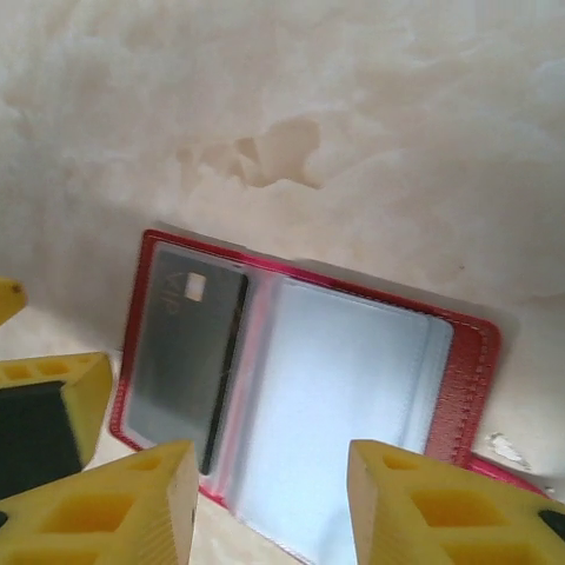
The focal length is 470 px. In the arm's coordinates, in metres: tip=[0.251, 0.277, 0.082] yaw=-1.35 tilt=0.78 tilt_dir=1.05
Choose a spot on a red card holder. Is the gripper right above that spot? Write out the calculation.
Red card holder: at (473, 353)
Spot straight below the gripper: (396, 403)
Error right in the picture: about 0.023 m
Error up in the picture: about 0.017 m
Picture right, in the arm's axes = (cos(yaw), sin(yaw)) = (cos(-1.35), sin(-1.35)) = (0.219, -0.976)
Picture up, in the arm's axes = (-sin(yaw), cos(yaw)) = (0.976, 0.219)
Move = error right * picture right + error up * picture up = 0.023 * (0.219, -0.976) + 0.017 * (0.976, 0.219) = (0.022, -0.019) m
New position = tip + move = (0.251, 0.277) + (0.022, -0.019) = (0.273, 0.258) m
Length of the move = sqrt(0.022^2 + (-0.019)^2) = 0.029 m
Lined up (within 0.02 m)? 0.029 >= 0.02, so no
